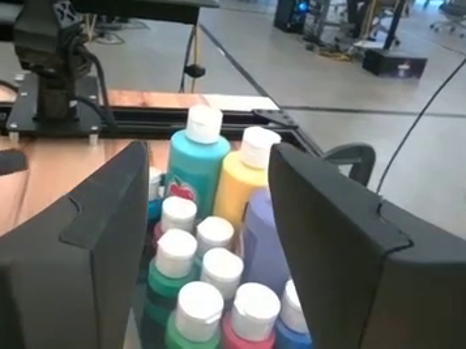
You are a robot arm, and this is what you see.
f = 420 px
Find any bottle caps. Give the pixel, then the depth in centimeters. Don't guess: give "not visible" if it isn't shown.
column 206, row 269, 28 centimeters
